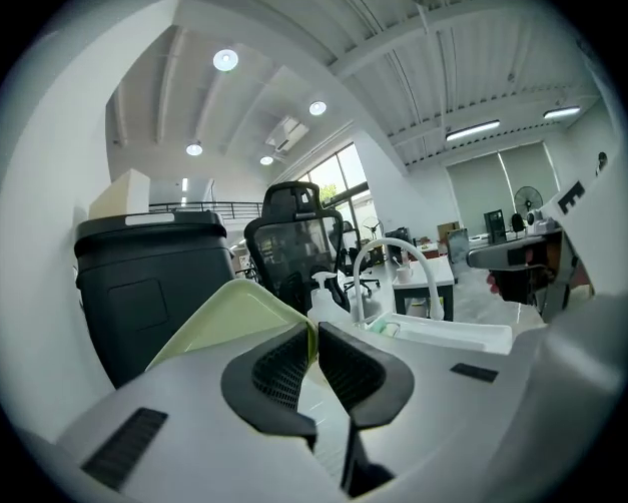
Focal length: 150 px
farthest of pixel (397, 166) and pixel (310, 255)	Pixel (397, 166)
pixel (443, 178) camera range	3.32 m
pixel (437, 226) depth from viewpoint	3.65 m
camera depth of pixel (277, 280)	0.70 m
